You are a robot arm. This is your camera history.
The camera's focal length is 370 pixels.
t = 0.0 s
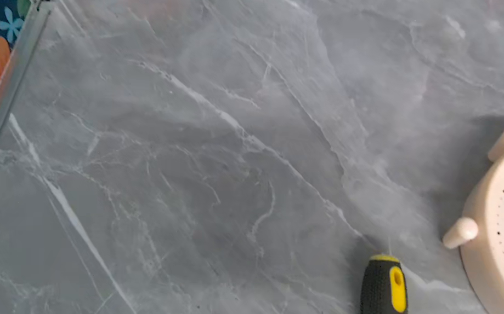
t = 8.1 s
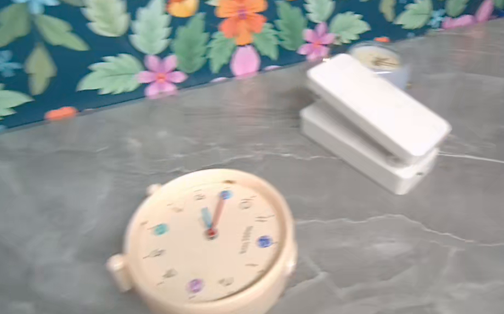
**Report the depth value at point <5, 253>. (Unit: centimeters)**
32.5 centimetres

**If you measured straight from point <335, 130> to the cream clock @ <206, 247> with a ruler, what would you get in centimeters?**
18.6 centimetres

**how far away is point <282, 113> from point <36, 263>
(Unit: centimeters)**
28.8 centimetres

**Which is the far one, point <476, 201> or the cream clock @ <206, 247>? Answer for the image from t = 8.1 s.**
point <476, 201>

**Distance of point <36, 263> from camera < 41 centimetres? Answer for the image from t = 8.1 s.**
yes

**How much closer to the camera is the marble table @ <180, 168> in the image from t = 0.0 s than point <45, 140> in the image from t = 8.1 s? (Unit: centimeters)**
15.5 centimetres

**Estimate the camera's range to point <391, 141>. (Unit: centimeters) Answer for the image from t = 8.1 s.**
32.7 centimetres

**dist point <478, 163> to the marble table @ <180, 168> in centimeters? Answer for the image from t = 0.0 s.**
21.8 centimetres

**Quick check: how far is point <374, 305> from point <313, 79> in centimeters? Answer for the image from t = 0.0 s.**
17.1 centimetres

